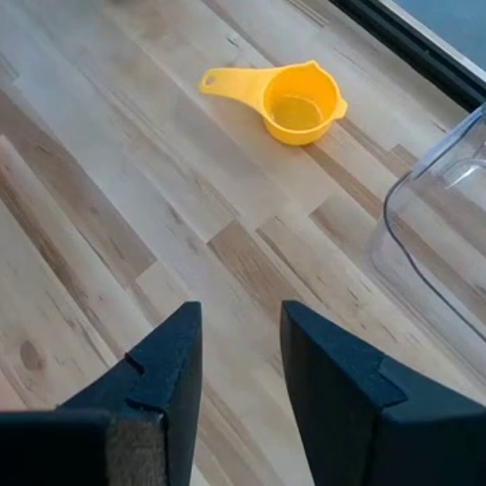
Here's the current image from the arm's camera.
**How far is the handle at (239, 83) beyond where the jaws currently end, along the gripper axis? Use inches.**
The handle at (239, 83): 13.7 inches.

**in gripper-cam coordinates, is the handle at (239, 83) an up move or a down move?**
The gripper should go up.

